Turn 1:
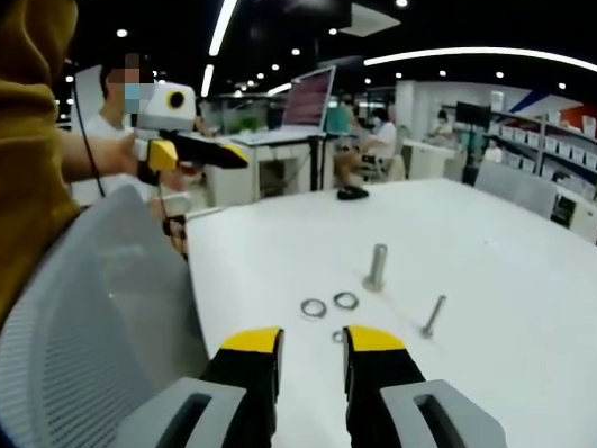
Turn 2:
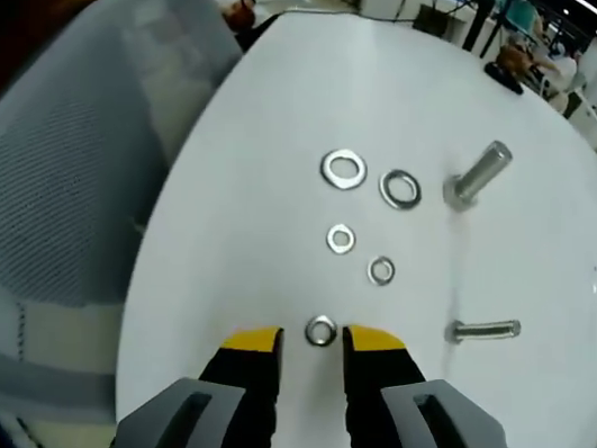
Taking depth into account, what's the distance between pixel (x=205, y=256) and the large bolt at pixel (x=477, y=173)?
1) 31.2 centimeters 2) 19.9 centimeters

2) 19.9 centimeters

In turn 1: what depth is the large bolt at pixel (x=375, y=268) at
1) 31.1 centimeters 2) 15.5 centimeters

1) 31.1 centimeters

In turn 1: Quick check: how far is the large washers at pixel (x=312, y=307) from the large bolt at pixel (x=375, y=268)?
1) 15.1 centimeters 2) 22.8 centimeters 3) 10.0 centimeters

3) 10.0 centimeters

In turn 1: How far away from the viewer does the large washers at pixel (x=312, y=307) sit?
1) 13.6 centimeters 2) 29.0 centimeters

2) 29.0 centimeters

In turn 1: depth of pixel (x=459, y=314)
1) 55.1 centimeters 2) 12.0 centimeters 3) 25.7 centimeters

3) 25.7 centimeters

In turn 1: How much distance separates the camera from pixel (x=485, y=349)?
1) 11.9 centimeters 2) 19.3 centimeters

2) 19.3 centimeters

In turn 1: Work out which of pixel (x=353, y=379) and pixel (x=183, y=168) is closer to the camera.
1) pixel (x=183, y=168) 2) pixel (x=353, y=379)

2) pixel (x=353, y=379)

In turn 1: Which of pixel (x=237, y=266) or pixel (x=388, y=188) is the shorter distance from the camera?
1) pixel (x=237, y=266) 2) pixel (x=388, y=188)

1) pixel (x=237, y=266)

